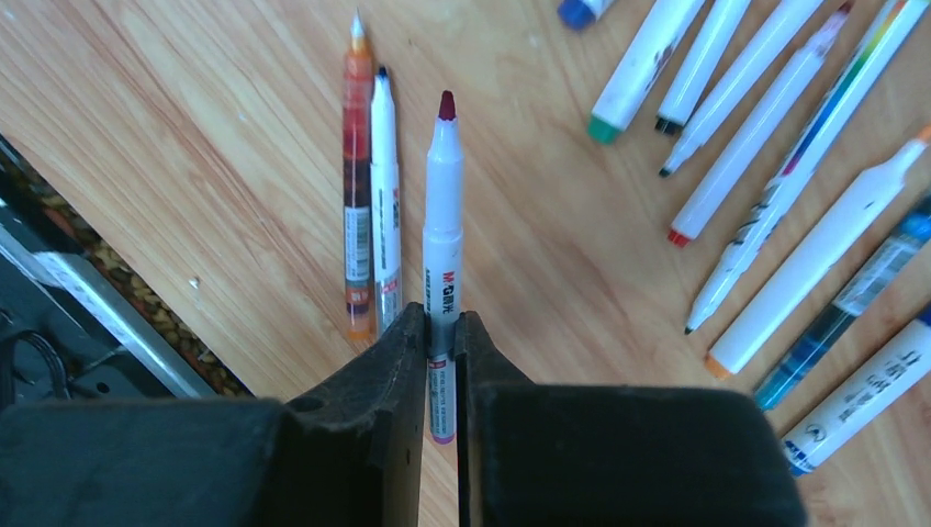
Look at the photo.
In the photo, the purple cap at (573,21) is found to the right of the gripper.
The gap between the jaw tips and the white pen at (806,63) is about 0.14m.
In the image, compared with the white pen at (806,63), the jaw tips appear lower.
